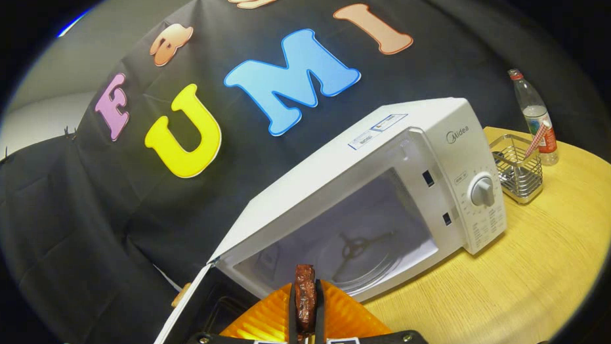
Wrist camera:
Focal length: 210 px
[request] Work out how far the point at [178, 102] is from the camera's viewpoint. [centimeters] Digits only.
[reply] 62.4
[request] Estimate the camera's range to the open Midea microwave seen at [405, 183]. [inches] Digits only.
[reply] 7.8
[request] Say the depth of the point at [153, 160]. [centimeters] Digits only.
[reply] 65.4
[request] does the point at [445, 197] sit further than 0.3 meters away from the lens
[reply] nope
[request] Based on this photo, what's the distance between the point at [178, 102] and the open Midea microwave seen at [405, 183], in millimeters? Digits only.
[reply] 752
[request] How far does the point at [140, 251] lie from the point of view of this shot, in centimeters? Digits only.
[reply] 66.8
